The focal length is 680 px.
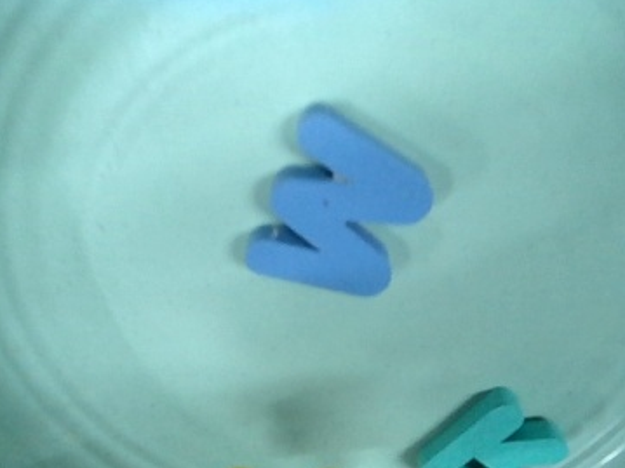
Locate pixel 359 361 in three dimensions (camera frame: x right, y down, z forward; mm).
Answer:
(12, 32, 169)

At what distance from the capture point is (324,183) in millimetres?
139

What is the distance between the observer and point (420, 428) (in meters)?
0.18

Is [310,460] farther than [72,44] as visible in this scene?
Yes

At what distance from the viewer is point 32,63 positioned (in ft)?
0.45

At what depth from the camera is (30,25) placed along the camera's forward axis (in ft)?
0.43

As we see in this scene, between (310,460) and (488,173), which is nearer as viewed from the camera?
(488,173)

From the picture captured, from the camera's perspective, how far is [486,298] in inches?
6.29

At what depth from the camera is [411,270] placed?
157 mm

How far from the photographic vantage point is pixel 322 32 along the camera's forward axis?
0.440 feet

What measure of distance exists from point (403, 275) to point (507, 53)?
0.177ft

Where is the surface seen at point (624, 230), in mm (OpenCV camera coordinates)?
(70, -1, 150)

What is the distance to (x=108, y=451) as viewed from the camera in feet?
0.59

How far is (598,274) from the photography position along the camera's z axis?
15.5 centimetres

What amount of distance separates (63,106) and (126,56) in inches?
0.69

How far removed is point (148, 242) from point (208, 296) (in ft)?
0.06

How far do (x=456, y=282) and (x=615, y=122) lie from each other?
0.05 metres

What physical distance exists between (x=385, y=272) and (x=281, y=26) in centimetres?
5.5

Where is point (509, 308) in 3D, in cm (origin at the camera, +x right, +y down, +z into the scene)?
(4.7, 1.8, 16.1)

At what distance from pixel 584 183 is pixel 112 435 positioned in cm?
13.5

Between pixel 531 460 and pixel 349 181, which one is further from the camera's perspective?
pixel 531 460
